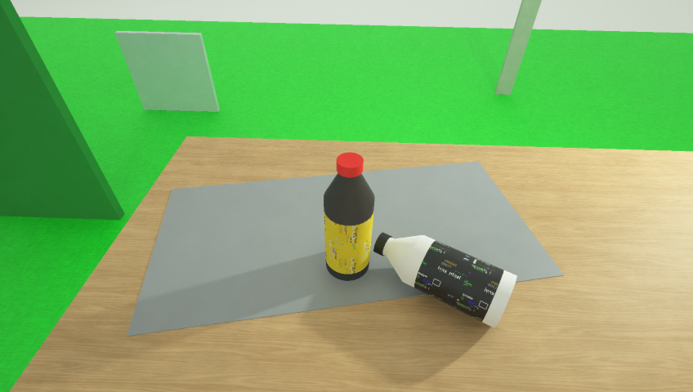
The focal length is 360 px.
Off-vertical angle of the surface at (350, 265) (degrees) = 0
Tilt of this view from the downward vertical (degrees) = 49
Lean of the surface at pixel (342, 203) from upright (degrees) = 27
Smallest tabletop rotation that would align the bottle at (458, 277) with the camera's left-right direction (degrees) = 33
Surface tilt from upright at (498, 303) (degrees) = 41
